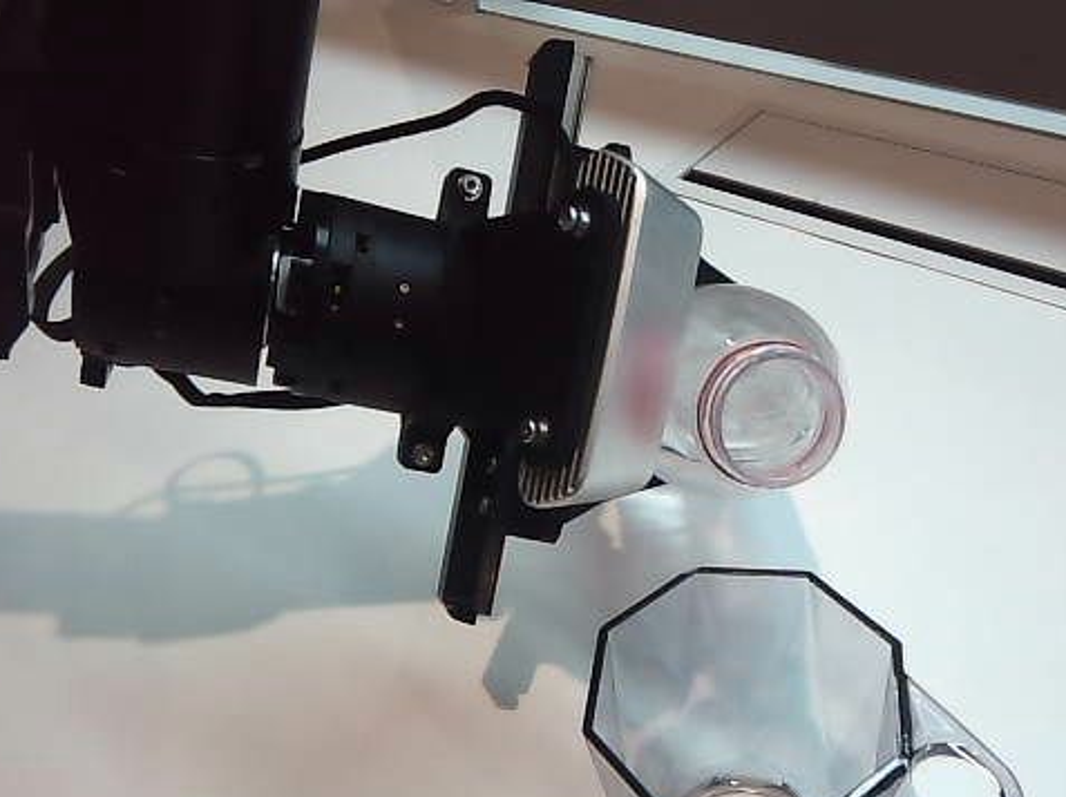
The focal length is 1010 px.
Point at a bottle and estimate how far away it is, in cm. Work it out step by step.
Pixel: (758, 402)
Edge pixels: (675, 379), (842, 408)
Size in pixels = √((842 - 675)² + (408 - 379)²) = 169 px
Physical size ≈ 4.3 cm
Depth = focal length × physical size / size in pixels = 1010 × 4.3 / 169 = 25.7 cm
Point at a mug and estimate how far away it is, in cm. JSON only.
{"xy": [774, 782], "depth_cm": 34.5}
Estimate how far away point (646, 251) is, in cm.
21.8
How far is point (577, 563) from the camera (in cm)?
42.5
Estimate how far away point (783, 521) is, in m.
0.429
